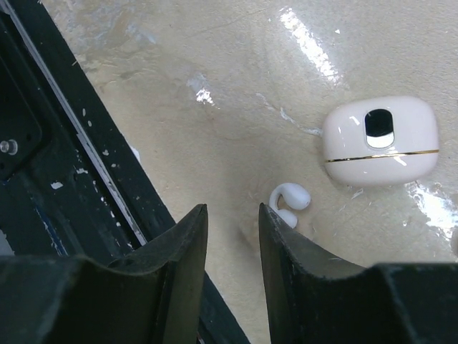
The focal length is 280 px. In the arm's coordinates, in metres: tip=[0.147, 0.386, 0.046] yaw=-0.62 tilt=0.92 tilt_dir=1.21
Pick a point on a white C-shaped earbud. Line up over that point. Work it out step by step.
White C-shaped earbud: at (296, 196)
Spot straight below the gripper: (249, 204)
Error right in the picture: about 0.032 m
Error up in the picture: about 0.007 m
Picture right, in the arm's axes = (cos(yaw), sin(yaw)) = (cos(-0.62), sin(-0.62)) = (0.814, -0.581)
Picture up, in the arm's axes = (-sin(yaw), cos(yaw)) = (0.581, 0.814)
Move = error right * picture right + error up * picture up = 0.032 * (0.814, -0.581) + 0.007 * (0.581, 0.814) = (0.030, -0.013) m
Target = tip + move = (0.147, 0.386) + (0.030, -0.013) = (0.177, 0.373) m
Length of the move = sqrt(0.030^2 + (-0.013)^2) = 0.033 m
Already lined up (within 0.02 m)? 0.033 >= 0.02, so no
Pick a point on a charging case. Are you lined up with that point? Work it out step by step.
Charging case: at (381, 141)
Spot straight below the gripper: (249, 204)
Error right in the picture: about 0.073 m
Error up in the picture: about 0.035 m
Picture right, in the arm's axes = (cos(yaw), sin(yaw)) = (cos(-0.62), sin(-0.62)) = (0.814, -0.581)
Picture up, in the arm's axes = (-sin(yaw), cos(yaw)) = (0.581, 0.814)
Move = error right * picture right + error up * picture up = 0.073 * (0.814, -0.581) + 0.035 * (0.581, 0.814) = (0.080, -0.014) m
Target = tip + move = (0.147, 0.386) + (0.080, -0.014) = (0.227, 0.372) m
Length of the move = sqrt(0.080^2 + (-0.014)^2) = 0.081 m
Lined up (within 0.02 m)? 0.081 >= 0.02, so no
